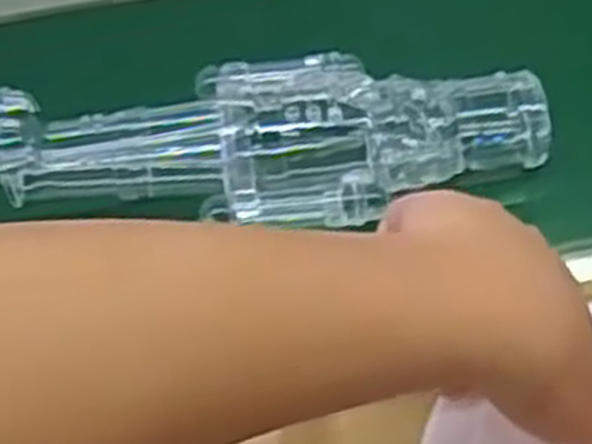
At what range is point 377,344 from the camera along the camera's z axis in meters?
0.299

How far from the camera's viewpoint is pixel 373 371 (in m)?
0.298

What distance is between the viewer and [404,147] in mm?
587

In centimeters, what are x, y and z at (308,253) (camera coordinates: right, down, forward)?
(0.4, 0.9, 29.8)

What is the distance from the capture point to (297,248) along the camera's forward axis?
29.5cm

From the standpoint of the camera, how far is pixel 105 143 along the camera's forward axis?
0.601m

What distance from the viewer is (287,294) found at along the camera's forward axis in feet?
0.927

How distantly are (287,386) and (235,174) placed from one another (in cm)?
31.6

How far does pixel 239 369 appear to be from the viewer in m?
0.266

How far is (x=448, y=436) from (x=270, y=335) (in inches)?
8.25

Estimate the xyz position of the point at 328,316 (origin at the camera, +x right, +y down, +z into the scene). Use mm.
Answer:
(9, 25, 290)

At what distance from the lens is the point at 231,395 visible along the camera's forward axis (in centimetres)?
26.4

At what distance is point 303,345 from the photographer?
282 millimetres

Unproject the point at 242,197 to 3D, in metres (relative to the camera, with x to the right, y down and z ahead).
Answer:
(-0.028, -0.013, 0.568)
